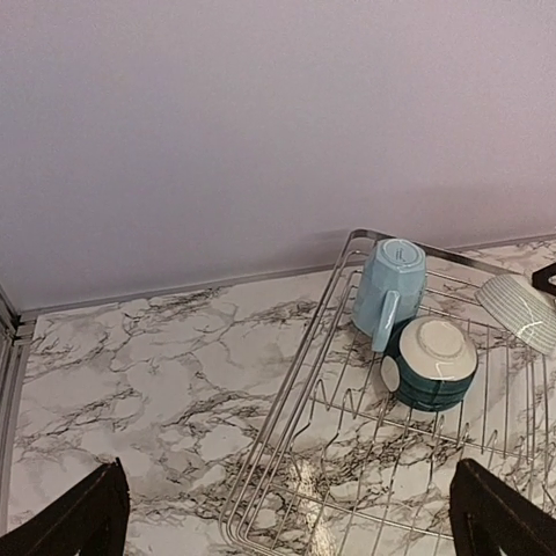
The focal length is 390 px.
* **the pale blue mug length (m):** 0.13
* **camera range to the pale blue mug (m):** 0.41
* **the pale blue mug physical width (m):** 0.08
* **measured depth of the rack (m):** 0.38
